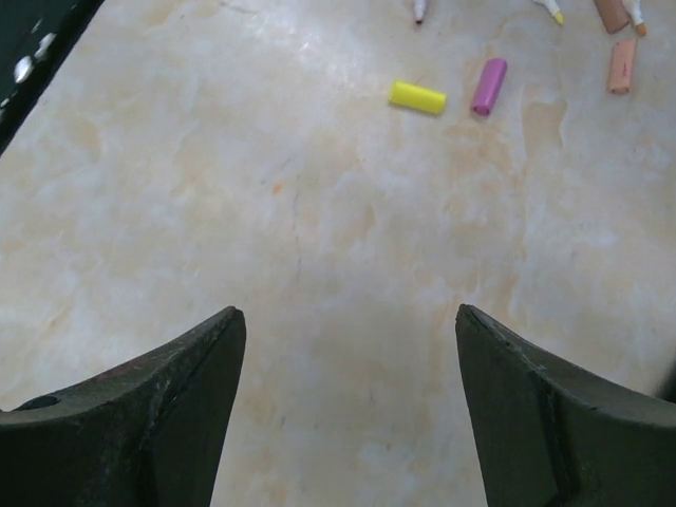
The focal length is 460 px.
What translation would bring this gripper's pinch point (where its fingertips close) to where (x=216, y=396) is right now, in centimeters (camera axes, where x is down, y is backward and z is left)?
(1.6, 2.9, 3.6)

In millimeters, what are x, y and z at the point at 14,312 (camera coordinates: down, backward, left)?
(30, -237, 163)

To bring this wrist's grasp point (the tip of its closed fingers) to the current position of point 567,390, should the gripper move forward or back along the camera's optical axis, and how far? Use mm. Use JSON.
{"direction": "back", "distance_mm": 68}

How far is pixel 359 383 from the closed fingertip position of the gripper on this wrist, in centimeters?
11.5

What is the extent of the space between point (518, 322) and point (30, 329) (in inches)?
10.32

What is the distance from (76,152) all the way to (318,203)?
5.01 inches

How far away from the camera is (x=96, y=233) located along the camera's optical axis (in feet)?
0.79

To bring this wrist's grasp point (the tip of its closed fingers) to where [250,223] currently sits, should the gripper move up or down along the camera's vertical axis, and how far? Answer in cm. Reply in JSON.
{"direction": "up", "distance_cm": 3.8}

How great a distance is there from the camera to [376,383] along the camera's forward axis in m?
0.25

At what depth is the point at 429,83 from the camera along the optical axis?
0.26 m

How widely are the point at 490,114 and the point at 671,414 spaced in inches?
8.91

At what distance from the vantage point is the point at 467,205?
261 mm

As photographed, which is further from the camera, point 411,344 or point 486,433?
point 411,344

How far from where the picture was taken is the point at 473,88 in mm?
264

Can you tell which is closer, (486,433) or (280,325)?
(486,433)

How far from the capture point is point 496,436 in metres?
0.10

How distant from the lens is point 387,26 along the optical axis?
26.0cm

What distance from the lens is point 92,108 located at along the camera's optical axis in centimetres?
24.4

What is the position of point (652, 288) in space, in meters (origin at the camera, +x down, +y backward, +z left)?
(0.022, -0.271, -0.195)

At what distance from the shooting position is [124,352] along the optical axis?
9.48 inches

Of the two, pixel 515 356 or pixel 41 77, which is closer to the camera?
pixel 515 356

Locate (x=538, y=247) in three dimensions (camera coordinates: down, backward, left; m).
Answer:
(-0.003, -0.264, -0.119)

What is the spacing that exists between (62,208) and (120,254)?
37 millimetres

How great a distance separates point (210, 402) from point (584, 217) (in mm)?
244

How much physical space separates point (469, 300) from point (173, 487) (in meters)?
0.20
